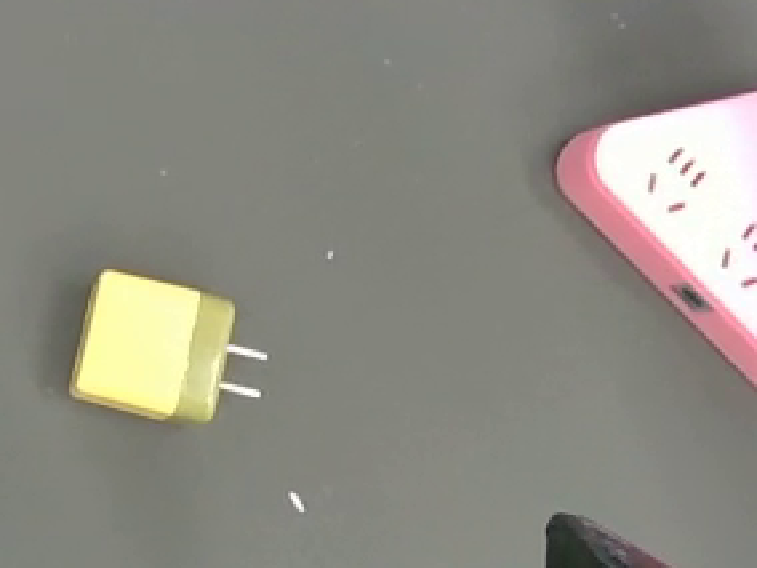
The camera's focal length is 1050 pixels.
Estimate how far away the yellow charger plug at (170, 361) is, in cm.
33.2
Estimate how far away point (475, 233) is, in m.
0.396
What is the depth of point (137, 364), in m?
0.324
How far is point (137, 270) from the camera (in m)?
0.354
